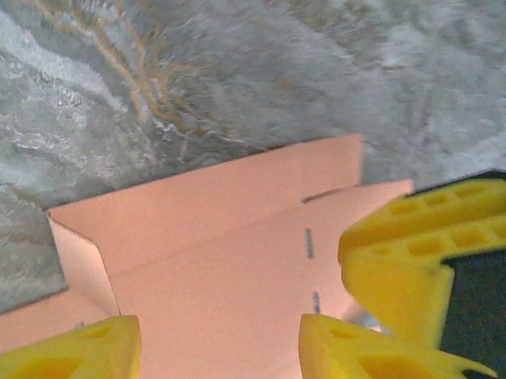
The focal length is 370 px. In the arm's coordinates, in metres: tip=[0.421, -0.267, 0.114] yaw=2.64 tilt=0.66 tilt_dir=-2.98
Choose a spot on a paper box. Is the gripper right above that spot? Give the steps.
Paper box: pixel (218, 283)
Going straight down, the gripper lands at: (114, 262)
Error right in the picture: about 0.058 m
Error up in the picture: about -0.019 m
Picture right, in the arm's axes = (cos(yaw), sin(yaw)) = (cos(2.64), sin(2.64)) = (-0.877, 0.481)
Picture up, in the arm's axes = (-sin(yaw), cos(yaw)) = (-0.481, -0.877)
Move = error right * picture right + error up * picture up = 0.058 * (-0.877, 0.481) + (-0.019) * (-0.481, -0.877) = (-0.042, 0.045) m
Goal = tip + move = (0.421, -0.267) + (-0.042, 0.045) = (0.379, -0.222) m
Length of the move = sqrt((-0.042)^2 + 0.045^2) = 0.062 m
Lined up (within 0.02 m)? 0.062 >= 0.02, so no
